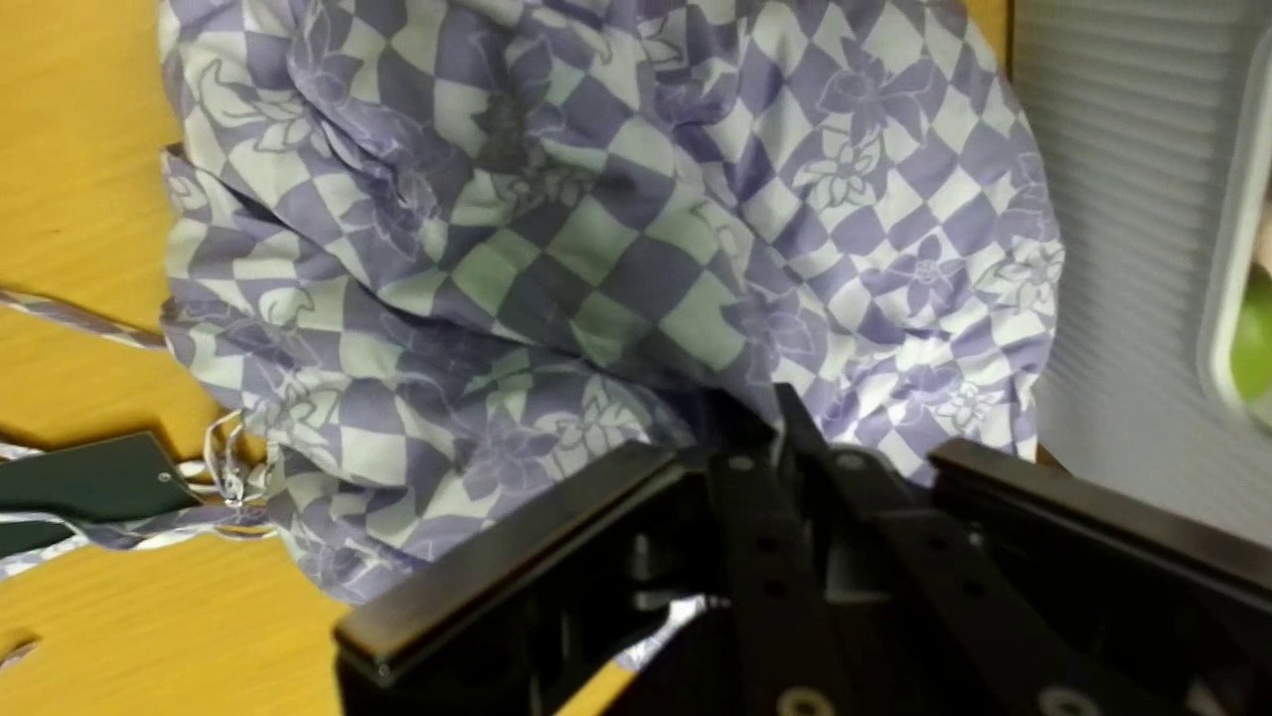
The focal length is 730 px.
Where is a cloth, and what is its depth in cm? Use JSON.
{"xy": [596, 249], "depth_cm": 16.3}
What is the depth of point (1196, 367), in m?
0.194
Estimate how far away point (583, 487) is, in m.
0.120
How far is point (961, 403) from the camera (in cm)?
22.8
